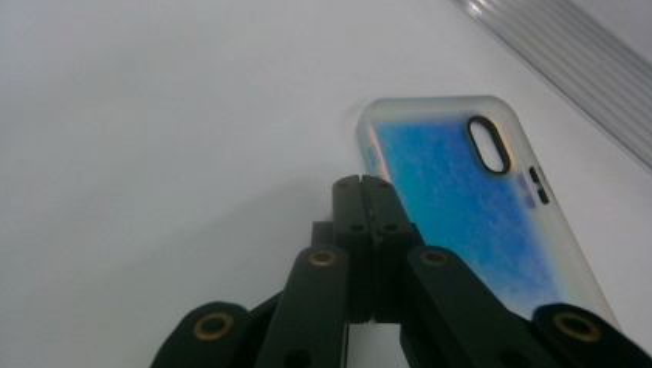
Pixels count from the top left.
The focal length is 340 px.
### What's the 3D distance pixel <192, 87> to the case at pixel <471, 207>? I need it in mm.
115 millimeters

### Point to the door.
no door in this image

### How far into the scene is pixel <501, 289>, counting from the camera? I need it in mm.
110 millimeters

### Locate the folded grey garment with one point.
not in this picture

